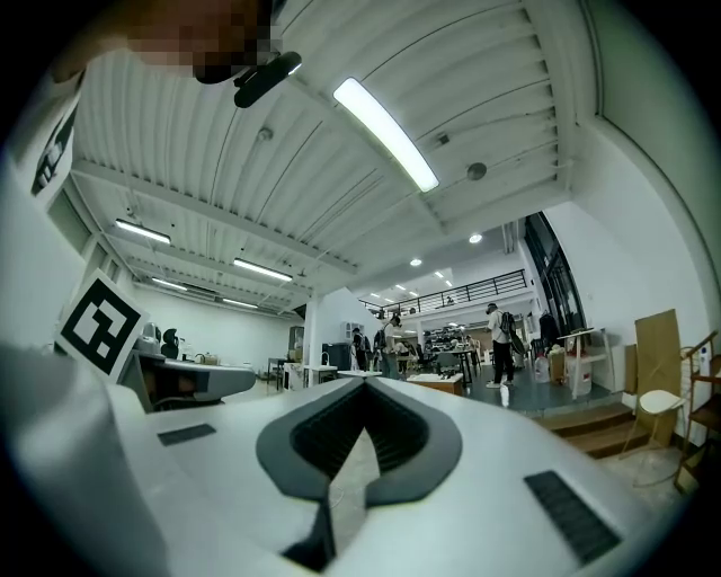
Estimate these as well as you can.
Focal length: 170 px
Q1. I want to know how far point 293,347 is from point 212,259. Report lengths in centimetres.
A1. About 346.6 centimetres.

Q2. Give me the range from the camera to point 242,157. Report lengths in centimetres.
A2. About 127.3 centimetres.

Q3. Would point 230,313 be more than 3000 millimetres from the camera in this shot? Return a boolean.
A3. True

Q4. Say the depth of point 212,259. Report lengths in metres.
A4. About 3.064 metres.

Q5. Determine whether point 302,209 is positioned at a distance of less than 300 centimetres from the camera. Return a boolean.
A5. True

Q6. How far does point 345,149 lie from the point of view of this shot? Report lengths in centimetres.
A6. About 136.5 centimetres.

